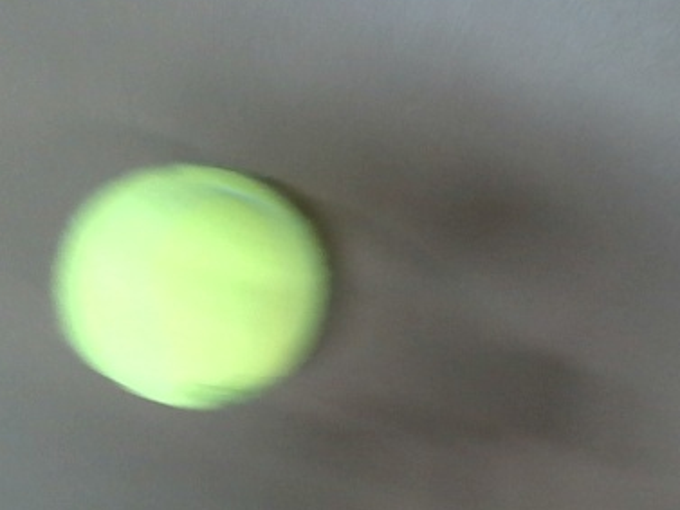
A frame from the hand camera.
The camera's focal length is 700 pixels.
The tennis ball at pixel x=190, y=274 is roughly 9.1 cm across.
